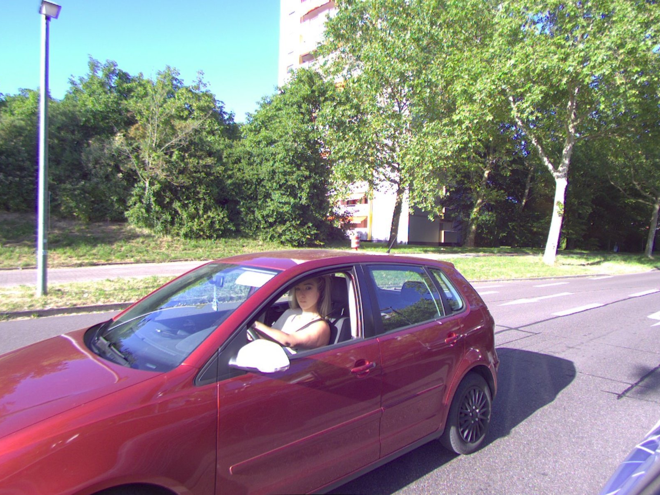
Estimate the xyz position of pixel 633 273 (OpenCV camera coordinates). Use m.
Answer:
(15.98, 1.30, 21.97)

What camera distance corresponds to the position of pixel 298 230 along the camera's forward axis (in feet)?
73.2

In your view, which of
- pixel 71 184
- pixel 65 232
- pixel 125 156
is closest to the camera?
pixel 65 232

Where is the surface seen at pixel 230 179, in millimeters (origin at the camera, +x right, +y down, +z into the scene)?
(-5348, -3502, 21768)

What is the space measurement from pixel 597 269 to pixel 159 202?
2226 centimetres

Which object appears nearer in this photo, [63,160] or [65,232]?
[65,232]

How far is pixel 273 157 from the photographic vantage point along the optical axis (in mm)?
23074

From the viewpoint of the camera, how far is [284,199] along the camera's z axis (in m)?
21.5

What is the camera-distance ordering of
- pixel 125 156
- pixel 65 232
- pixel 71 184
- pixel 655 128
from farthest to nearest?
pixel 655 128, pixel 125 156, pixel 71 184, pixel 65 232

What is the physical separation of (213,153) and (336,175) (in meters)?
7.23

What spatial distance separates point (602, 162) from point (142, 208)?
4256 centimetres

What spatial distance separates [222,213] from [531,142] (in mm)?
21028

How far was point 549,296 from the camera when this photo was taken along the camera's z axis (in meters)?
12.1

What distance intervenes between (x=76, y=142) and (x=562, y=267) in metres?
25.5

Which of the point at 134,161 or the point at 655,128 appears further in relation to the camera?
the point at 655,128

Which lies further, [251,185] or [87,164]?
[251,185]

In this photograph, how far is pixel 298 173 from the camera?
22540 mm

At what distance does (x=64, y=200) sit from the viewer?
17857 mm

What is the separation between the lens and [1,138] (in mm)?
19627

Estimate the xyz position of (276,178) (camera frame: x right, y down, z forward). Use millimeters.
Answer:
(-2942, -3598, 22175)

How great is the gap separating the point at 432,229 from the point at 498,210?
407 inches

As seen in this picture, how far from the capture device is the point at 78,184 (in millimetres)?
18474

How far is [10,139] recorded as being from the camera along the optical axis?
61.9ft
